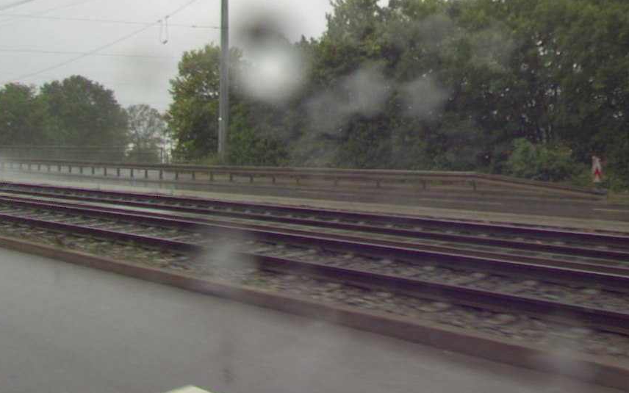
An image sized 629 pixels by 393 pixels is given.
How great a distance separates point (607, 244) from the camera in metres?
9.94

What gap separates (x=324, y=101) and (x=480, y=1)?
27.2 ft

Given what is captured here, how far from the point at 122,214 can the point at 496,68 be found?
16.5m

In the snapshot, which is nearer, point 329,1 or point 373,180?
point 373,180

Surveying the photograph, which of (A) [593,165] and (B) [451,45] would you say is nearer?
(A) [593,165]

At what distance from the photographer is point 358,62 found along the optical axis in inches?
1288

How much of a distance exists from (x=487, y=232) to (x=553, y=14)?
55.9 feet

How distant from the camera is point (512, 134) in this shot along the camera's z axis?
28.7 metres

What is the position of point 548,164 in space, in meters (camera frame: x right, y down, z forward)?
(8.30, -1.06, 25.27)

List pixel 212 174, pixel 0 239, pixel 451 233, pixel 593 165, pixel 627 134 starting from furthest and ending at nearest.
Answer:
pixel 212 174 > pixel 593 165 > pixel 627 134 > pixel 0 239 > pixel 451 233

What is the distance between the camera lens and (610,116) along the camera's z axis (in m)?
24.8

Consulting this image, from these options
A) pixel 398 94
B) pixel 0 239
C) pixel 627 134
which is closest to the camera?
pixel 0 239

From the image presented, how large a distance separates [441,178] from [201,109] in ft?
72.5

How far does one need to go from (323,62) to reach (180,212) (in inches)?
747

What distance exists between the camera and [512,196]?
22445 mm

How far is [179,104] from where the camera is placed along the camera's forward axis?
44.2 meters

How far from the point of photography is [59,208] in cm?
1561

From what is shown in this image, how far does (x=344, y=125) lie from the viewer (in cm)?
3220

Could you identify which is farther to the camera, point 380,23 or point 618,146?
point 380,23

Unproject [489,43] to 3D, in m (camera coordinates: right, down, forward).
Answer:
(7.05, -5.94, 28.57)

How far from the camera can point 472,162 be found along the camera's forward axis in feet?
94.3

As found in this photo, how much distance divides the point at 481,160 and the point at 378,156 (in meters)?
4.37

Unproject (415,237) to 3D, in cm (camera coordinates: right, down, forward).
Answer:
(149, 58, 1072)
